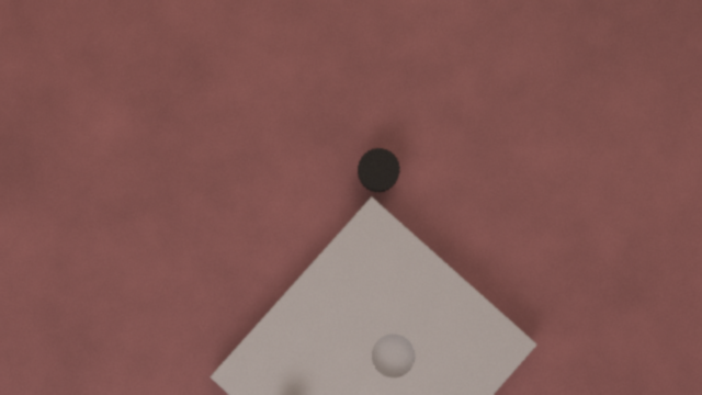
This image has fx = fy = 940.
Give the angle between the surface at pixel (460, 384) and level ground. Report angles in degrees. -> 0
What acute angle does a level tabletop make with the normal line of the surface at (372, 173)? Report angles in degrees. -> 90
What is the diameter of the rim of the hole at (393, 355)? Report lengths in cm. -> 2.5
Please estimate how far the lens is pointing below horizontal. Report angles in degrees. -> 86
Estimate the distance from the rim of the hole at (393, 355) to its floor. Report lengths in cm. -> 0.6
